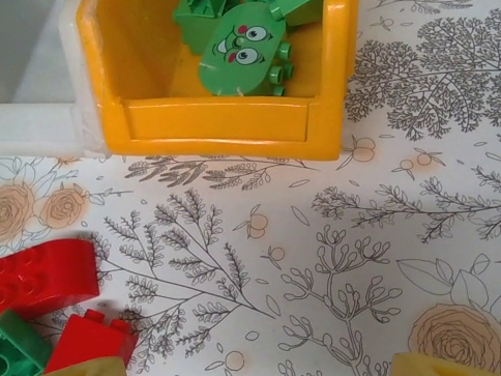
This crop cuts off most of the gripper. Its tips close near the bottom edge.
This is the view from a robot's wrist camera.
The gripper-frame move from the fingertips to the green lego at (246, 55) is 0 cm left, 6 cm up and 16 cm forward.
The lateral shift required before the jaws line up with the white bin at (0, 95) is 17 cm left.
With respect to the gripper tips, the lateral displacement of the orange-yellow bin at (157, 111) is 5 cm left.
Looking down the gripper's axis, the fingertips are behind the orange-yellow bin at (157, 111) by 13 cm.
